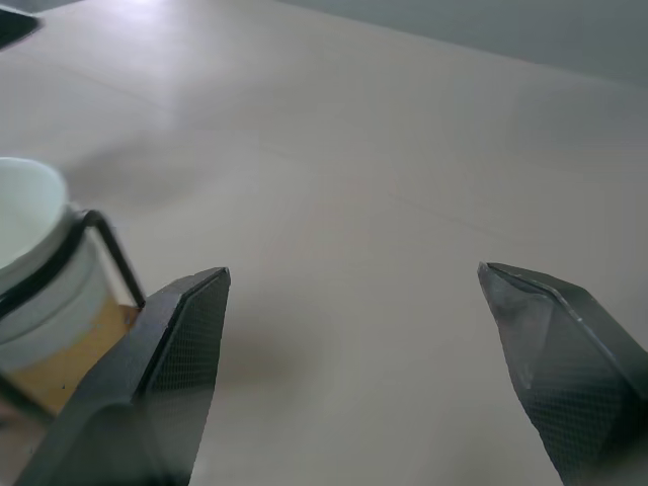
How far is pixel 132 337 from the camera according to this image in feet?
0.215

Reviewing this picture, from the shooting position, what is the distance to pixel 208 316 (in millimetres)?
83

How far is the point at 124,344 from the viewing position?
0.211 feet

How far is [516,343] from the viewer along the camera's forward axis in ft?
0.277

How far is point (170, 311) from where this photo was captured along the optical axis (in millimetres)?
71

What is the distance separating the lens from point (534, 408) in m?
0.078

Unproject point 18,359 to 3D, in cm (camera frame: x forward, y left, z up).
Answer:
(14.6, 11.1, -4.3)

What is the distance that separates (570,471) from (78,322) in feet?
0.542

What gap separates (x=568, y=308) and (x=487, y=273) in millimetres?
29

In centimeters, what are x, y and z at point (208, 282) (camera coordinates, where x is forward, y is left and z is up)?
(8.8, 2.4, -0.9)

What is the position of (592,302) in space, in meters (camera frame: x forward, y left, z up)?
(0.071, -0.049, -0.011)

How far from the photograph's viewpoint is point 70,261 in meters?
0.144

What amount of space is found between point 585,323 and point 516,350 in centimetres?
2.1

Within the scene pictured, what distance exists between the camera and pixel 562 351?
0.228 feet

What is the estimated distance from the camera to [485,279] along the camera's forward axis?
0.326 ft

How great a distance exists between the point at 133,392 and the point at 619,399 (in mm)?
72

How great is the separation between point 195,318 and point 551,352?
0.217 feet

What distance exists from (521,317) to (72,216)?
152mm
